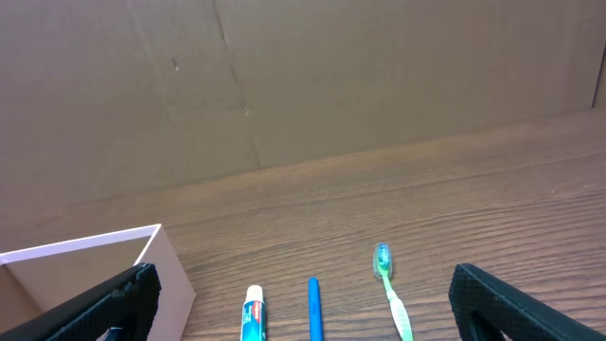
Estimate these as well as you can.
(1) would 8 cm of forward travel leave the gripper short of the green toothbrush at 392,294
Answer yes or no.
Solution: yes
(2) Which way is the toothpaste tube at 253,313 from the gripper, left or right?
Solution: left
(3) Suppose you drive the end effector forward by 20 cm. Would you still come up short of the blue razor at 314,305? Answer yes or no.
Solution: no
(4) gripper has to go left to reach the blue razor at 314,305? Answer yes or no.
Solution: no
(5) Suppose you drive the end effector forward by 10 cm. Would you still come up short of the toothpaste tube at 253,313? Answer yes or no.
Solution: yes
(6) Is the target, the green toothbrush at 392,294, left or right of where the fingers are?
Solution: right
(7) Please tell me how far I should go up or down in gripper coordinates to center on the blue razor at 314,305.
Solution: 17.0 cm down
